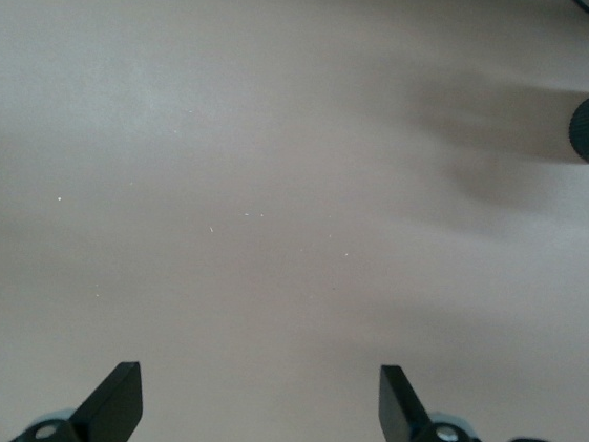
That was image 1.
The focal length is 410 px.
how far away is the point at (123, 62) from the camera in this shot Roughly 551 mm from the viewpoint.
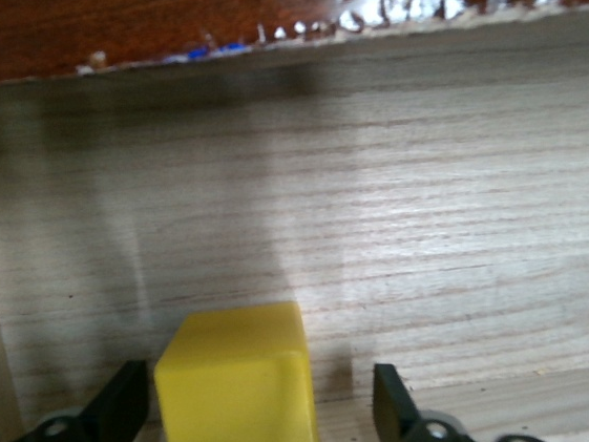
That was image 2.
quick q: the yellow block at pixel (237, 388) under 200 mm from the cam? yes
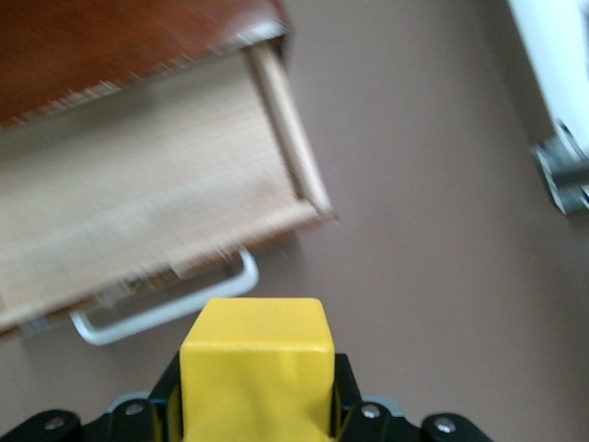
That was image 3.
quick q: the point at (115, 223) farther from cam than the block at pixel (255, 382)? yes
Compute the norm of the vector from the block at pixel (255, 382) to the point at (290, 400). The distance is about 13 mm.
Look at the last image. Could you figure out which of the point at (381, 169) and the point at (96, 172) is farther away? The point at (381, 169), by depth.
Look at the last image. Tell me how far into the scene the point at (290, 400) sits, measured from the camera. 131 mm.
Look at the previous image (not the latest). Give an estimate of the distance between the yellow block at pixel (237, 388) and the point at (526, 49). About 170 mm.
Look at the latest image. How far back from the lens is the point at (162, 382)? Maybe 131 mm.
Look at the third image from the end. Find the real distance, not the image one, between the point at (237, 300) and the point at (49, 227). Around 288 mm.
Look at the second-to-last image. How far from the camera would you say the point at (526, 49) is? Its depth is about 165 mm.
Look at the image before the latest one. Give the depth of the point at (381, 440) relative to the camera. 134 mm or so.
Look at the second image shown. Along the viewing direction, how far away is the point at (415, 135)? I'd estimate 168 mm.
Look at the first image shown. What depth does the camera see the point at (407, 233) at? Looks like 569 mm.
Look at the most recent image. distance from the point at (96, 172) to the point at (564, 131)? The distance is about 576 mm.
